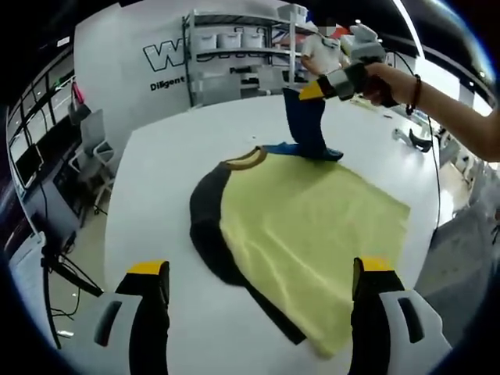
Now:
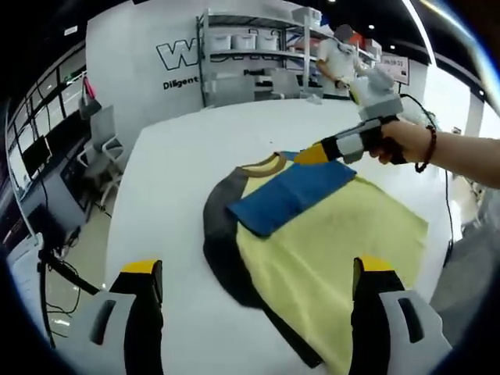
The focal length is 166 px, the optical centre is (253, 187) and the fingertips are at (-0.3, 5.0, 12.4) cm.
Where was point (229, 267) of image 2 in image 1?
[213, 250]
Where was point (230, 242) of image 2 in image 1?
[214, 229]
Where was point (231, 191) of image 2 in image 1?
[215, 183]
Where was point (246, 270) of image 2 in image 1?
[229, 251]
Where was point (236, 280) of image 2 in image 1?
[220, 261]
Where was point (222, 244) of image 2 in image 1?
[207, 231]
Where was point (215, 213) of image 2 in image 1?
[200, 204]
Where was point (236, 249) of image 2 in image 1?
[219, 234]
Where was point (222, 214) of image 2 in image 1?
[207, 205]
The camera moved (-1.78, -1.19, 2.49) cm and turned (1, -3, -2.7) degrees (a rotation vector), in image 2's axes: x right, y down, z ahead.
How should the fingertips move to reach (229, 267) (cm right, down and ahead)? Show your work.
Same point in image 1: (213, 250)
Lens distortion: too large to triangulate
Depth ≈ 20.1 cm
Right of the camera ≈ -3.2 cm
Down from the camera ≈ 10.6 cm
Offset = (right, down, depth) − fingertips = (-3.2, 10.6, 20.1) − (-0.3, 5.0, 12.4) = (-2.9, 5.6, 7.7) cm
Between the fingers? no
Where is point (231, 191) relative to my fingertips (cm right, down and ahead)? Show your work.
Same point in image 1: (215, 183)
Lens distortion: small
Without the rotation = (215, 183) rotated by (-1, 3, 2.7) degrees = (224, 184)
Disparity in x = 224 − 231 = -7 px, too small to triangulate
Depth ≈ 32.1 cm
Right of the camera = (x − centre x) × depth / focal length = (231 − 253) × 32.1 / 166 = -4.3 cm
Down from the camera = (y − centre y) × depth / focal length = (191 − 187) × 32.1 / 166 = 0.8 cm
Offset = (right, down, depth) − fingertips = (-4.3, 0.8, 32.1) − (-0.3, 5.0, 12.4) = (-4.0, -4.2, 19.7) cm
Between the fingers? no
